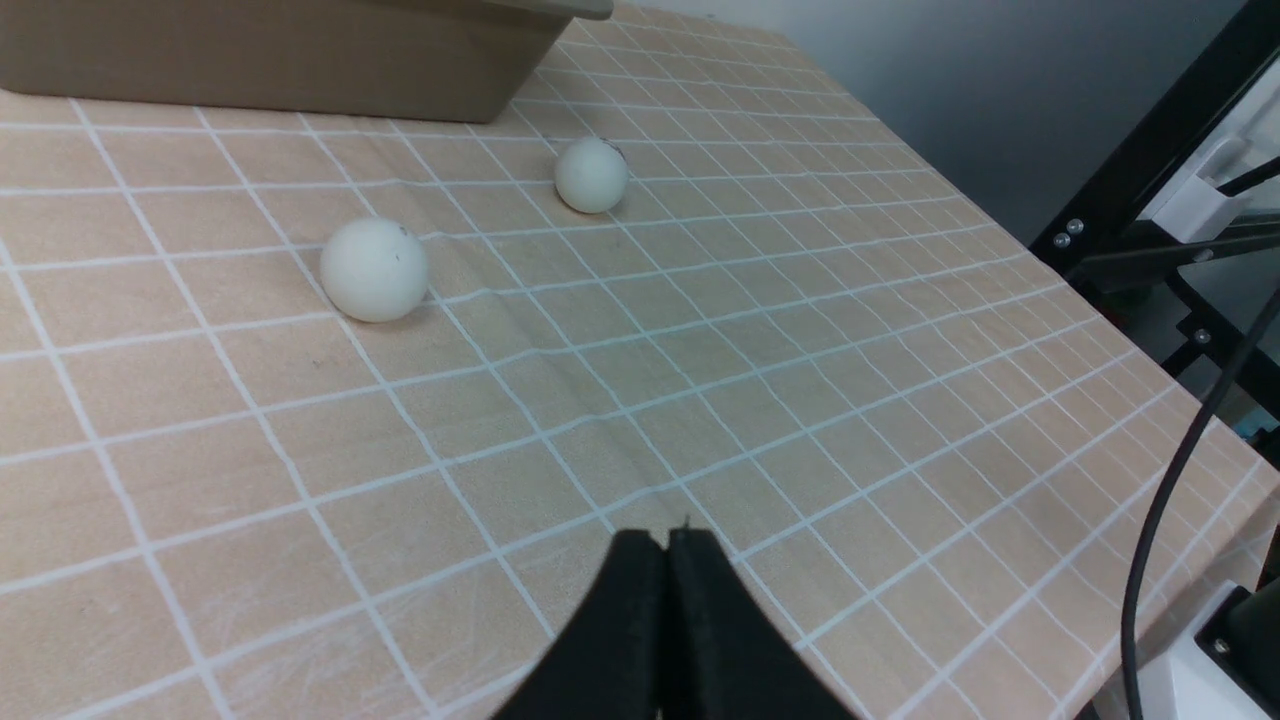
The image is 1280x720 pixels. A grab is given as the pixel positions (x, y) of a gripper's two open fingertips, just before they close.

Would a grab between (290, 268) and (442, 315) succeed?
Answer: Yes

